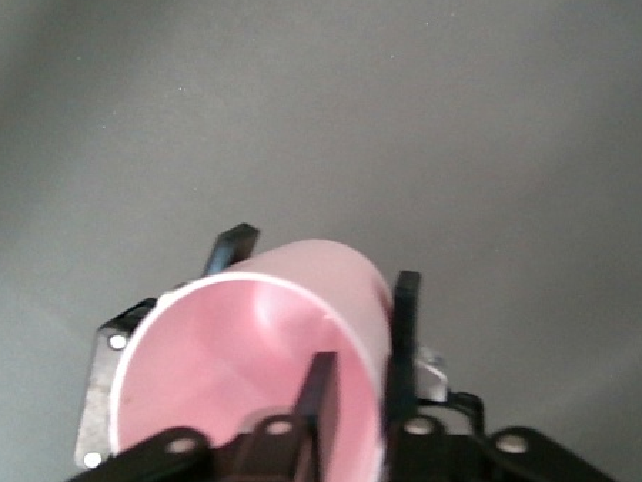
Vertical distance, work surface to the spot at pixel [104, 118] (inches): 0.0
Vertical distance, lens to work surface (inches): 19.7
